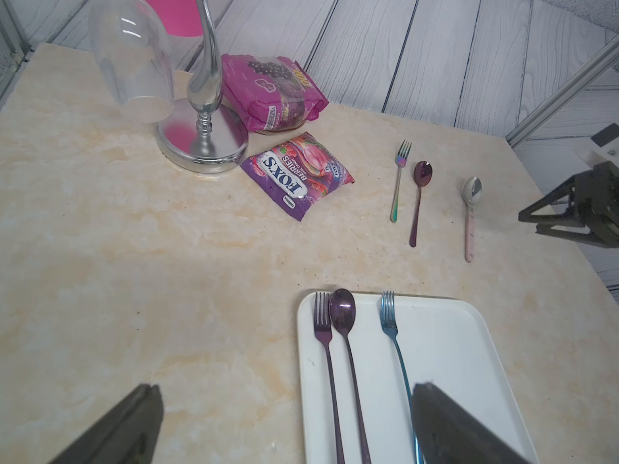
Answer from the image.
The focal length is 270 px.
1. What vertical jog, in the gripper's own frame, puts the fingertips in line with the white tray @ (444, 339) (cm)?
Down: 20.8 cm
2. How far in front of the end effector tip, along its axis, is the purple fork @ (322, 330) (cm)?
18.1 cm
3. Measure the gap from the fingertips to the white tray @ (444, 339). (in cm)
38.4 cm
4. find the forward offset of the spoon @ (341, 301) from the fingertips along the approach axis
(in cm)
20.5 cm
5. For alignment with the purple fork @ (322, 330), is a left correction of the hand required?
No
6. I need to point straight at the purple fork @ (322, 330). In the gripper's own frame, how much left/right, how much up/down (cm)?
Right: 6.0 cm, down: 16.0 cm
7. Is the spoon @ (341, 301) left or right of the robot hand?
Right
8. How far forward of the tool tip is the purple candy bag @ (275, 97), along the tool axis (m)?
0.405 m
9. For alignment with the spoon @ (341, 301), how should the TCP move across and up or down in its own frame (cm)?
Right: 8.6 cm, down: 13.6 cm
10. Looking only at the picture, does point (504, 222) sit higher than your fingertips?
Yes
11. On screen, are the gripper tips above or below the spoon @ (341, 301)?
Below
